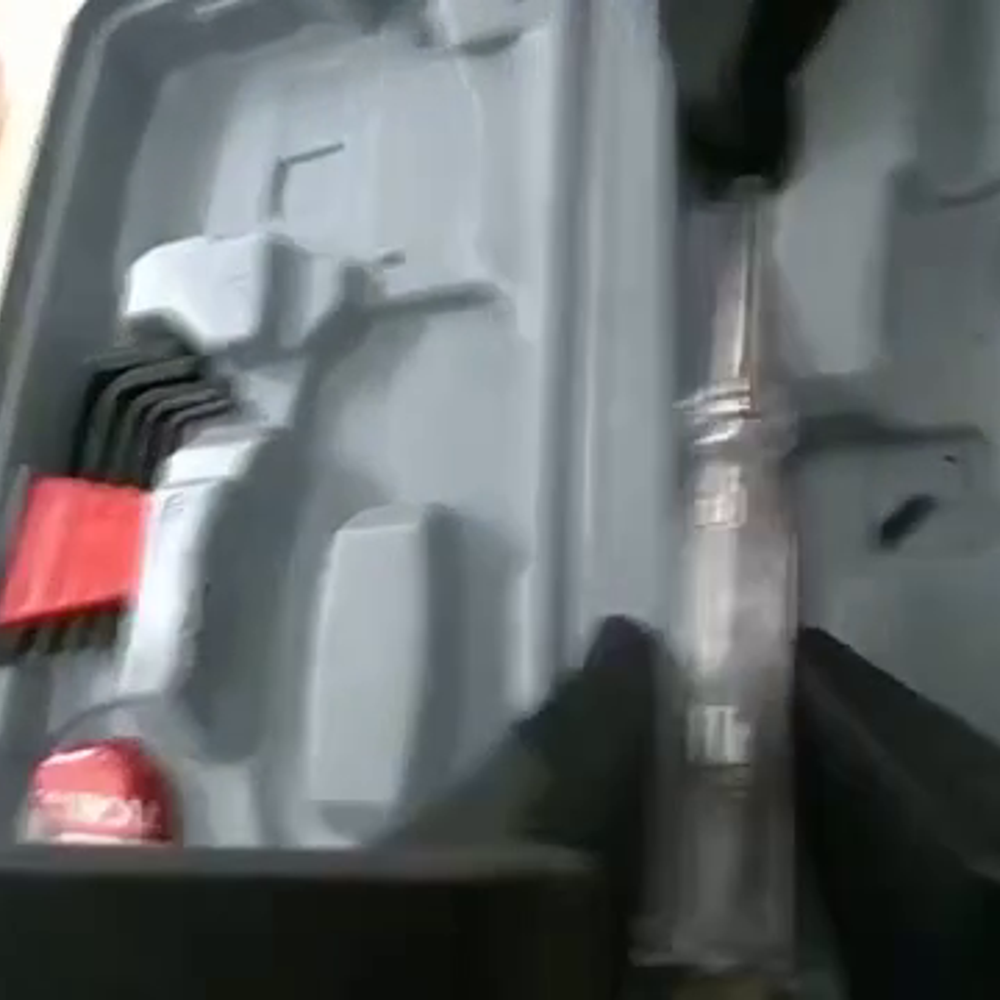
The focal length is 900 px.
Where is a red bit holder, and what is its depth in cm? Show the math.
Pixel: (76, 556)
Edges: (63, 617), (86, 482)
Size in pixels = √((86 - 63)² + (617 - 482)²) = 137 px
Physical size ≈ 2.5 cm
Depth = focal length · physical size / size in pixels = 900 · 2.5 / 137 = 16.4 cm
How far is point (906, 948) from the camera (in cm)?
6.7
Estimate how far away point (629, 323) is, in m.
0.128
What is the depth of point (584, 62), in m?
0.145
